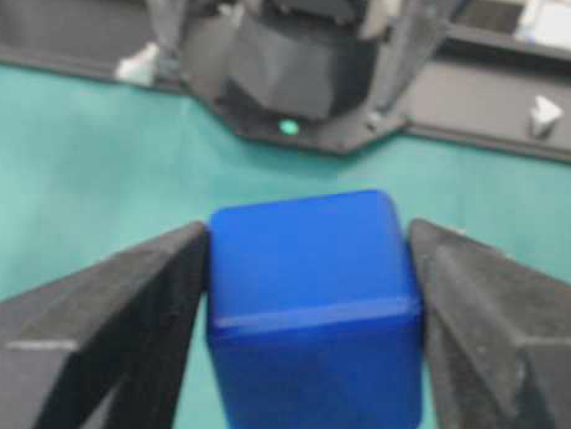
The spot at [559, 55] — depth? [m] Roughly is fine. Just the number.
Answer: 0.73
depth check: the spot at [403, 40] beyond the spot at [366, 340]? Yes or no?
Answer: Yes.
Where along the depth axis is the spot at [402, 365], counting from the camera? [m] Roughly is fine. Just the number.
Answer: 0.14
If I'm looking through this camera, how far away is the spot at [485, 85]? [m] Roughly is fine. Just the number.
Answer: 0.71
